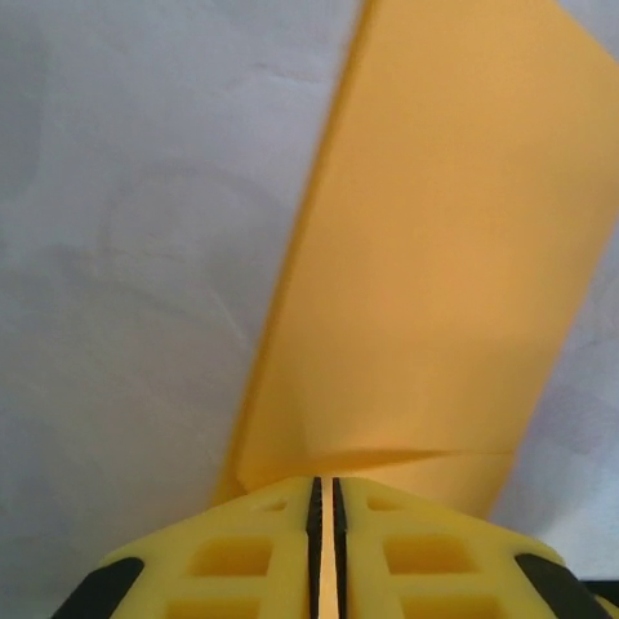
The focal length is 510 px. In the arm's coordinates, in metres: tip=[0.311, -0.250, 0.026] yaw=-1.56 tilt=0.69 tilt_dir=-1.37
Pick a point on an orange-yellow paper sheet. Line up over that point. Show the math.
Orange-yellow paper sheet: pixel (489, 136)
Spot straight below the gripper: (298, 479)
Gap right in the picture ≈ 0.048 m
Gap up in the picture ≈ 0.063 m
Picture right, in the arm's axes = (cos(yaw), sin(yaw)) = (cos(-1.56), sin(-1.56)) = (0.011, -1.000)
Picture up, in the arm's axes = (-sin(yaw), cos(yaw)) = (1.000, 0.011)
Move = gap right * picture right + gap up * picture up = 0.048 * (0.011, -1.000) + 0.063 * (1.000, 0.011) = (0.064, -0.047) m
Target = tip + move = (0.311, -0.250) + (0.064, -0.047) = (0.375, -0.297) m
Distance to move = sqrt(0.064^2 + (-0.047)^2) = 0.079 m
Lined up already (within 0.02 m)? 0.079 >= 0.02, so no
